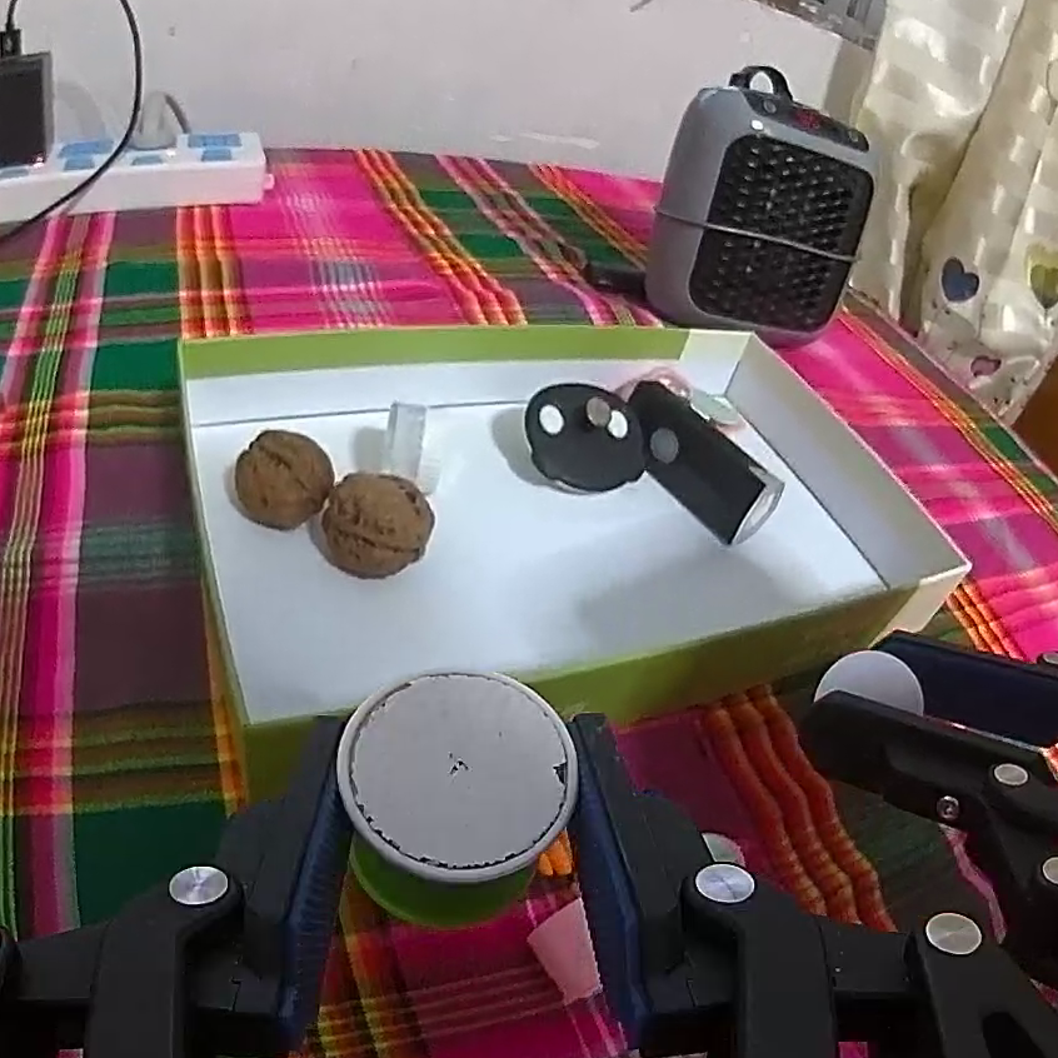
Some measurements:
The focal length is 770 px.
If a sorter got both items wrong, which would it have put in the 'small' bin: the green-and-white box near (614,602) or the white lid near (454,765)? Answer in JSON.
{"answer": "the green-and-white box"}
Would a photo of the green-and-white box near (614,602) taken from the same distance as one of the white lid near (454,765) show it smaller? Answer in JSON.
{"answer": "no"}
